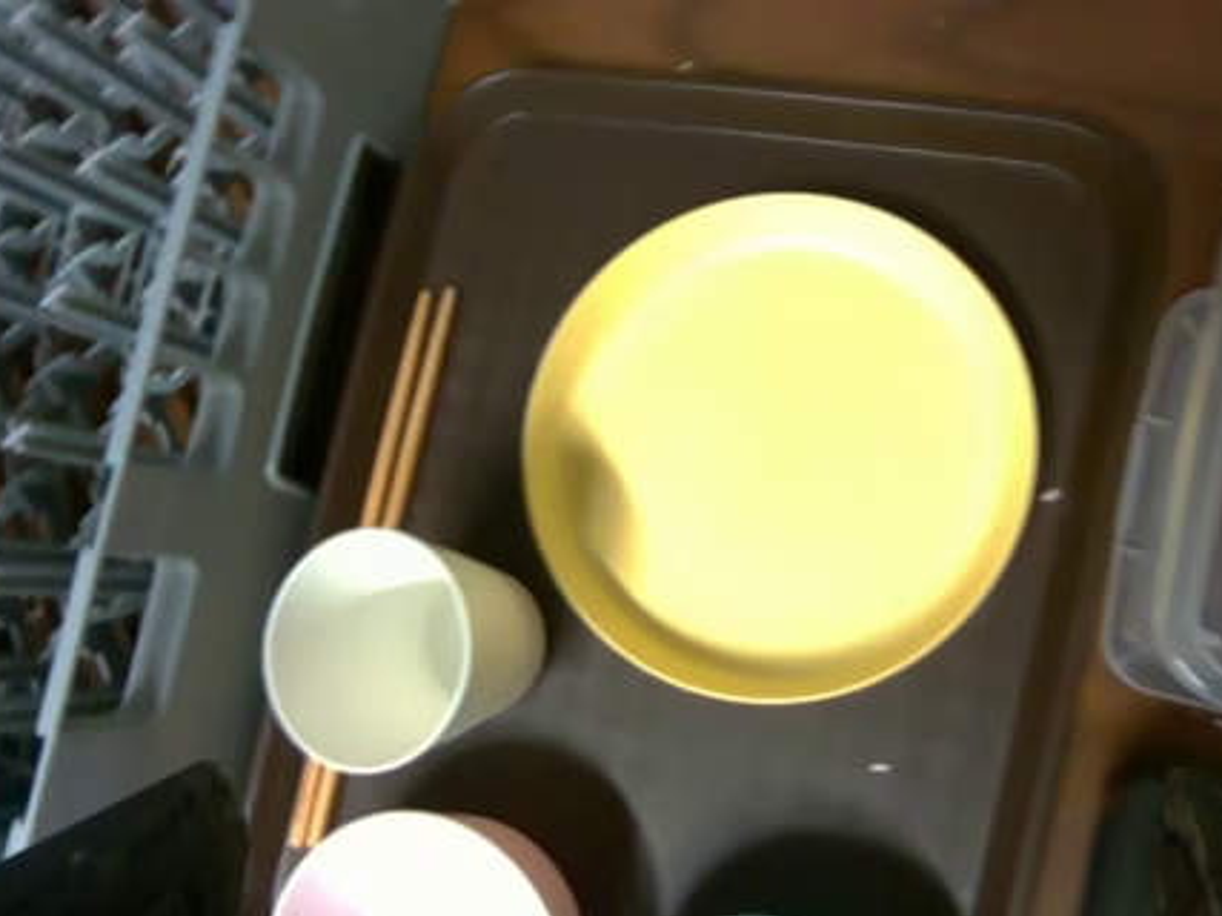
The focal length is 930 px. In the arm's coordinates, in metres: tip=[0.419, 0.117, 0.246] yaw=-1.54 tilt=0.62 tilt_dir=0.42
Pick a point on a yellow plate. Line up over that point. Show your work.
Yellow plate: at (779, 447)
Going straight down, the gripper lands at: (868, 700)
Offset right in the image ≈ -0.031 m
Offset up in the image ≈ 0.093 m
Image right, in the arm's axes = (cos(yaw), sin(yaw)) = (cos(-1.54), sin(-1.54)) = (0.031, -1.000)
Image up, in the arm's axes = (-sin(yaw), cos(yaw)) = (1.000, 0.031)
Move = offset right × image right + offset up × image up = -0.031 × (0.031, -1.000) + 0.093 × (1.000, 0.031) = (0.092, 0.034) m
New position = tip + move = (0.419, 0.117) + (0.092, 0.034) = (0.511, 0.151) m
Length of the move = √(0.092² + 0.034²) = 0.098 m
Lined up before the move (within 0.02 m)? 0.098 ≥ 0.02, so no
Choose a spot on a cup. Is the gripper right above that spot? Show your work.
Cup: at (402, 648)
Going straight down, the gripper lands at: (868, 700)
Offset right in the image ≈ -0.173 m
Offset up in the image ≈ 0.017 m
Image right, in the arm's axes = (cos(yaw), sin(yaw)) = (cos(-1.54), sin(-1.54)) = (0.031, -1.000)
Image up, in the arm's axes = (-sin(yaw), cos(yaw)) = (1.000, 0.031)
Move = offset right × image right + offset up × image up = -0.173 × (0.031, -1.000) + 0.017 × (1.000, 0.031) = (0.012, 0.174) m
New position = tip + move = (0.419, 0.117) + (0.012, 0.174) = (0.431, 0.291) m
Length of the move = √(0.012² + 0.174²) = 0.174 m
Lined up (within 0.02 m)? 0.174 ≥ 0.02, so no
